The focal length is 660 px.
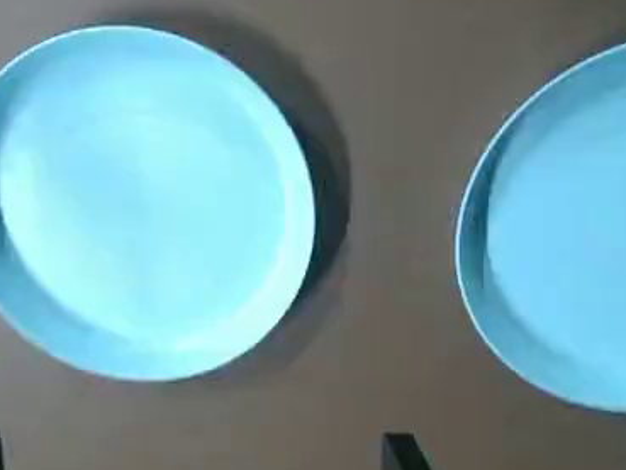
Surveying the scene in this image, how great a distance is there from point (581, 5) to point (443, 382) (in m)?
0.197

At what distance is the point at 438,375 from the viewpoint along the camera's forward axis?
36.4cm

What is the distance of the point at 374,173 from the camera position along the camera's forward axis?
325mm

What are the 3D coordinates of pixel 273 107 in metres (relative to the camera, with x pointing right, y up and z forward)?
(-0.018, 0.059, 0.301)

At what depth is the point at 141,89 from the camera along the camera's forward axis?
0.310m

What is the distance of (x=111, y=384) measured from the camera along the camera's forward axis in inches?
14.64

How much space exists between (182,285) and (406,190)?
126 millimetres

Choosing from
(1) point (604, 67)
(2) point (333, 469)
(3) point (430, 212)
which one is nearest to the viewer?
(1) point (604, 67)

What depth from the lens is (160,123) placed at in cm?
31.6

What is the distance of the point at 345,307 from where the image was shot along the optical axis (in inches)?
13.82

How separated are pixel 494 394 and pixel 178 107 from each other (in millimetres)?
224

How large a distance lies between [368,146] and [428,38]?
56mm

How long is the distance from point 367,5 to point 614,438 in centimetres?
26.3

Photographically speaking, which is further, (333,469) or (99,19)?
(333,469)

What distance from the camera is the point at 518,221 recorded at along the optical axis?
1.086 ft

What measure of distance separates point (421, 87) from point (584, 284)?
12.8 centimetres

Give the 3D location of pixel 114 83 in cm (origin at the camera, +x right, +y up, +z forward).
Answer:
(-9.7, 7.4, 30.9)

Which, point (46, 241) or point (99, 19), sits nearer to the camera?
point (99, 19)

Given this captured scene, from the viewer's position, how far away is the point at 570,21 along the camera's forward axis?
300mm

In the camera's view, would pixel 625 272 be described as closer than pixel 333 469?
Yes

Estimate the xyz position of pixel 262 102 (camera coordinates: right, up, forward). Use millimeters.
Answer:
(-24, 62, 304)

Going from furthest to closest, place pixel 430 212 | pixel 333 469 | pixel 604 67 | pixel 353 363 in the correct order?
pixel 333 469, pixel 353 363, pixel 430 212, pixel 604 67

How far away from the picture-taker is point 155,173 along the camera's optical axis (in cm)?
32.6
